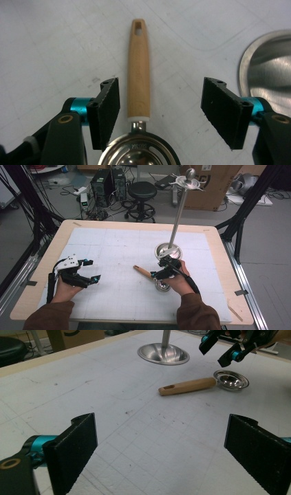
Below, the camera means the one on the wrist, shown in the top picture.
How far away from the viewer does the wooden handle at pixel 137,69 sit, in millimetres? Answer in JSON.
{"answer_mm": 150}
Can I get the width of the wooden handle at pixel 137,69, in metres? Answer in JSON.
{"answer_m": 0.022}
